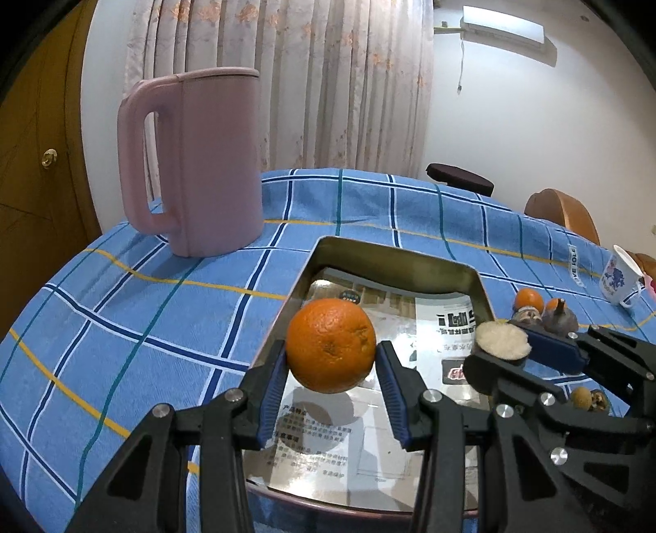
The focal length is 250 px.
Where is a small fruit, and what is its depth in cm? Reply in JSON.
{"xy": [331, 337], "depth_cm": 10.2}
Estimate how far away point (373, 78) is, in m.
1.221
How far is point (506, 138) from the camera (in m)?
1.718
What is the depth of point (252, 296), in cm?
22.2
